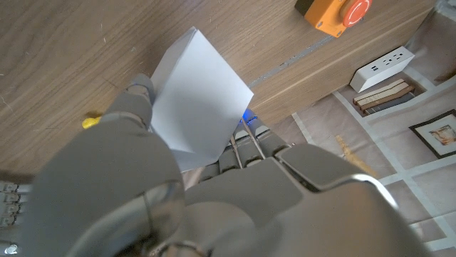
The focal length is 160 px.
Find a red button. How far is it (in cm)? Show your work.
Pixel: (358, 11)
Edge pixels: (340, 13), (365, 13)
Size in pixels = 365 - 340 = 25 px
Physical size ≈ 3.6 cm
Depth = focal length * physical size / size in pixels = 160 * 3.6 / 25 = 23.0 cm
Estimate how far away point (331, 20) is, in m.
0.247
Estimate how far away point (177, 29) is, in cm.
24.5
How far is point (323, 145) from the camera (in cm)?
51.5
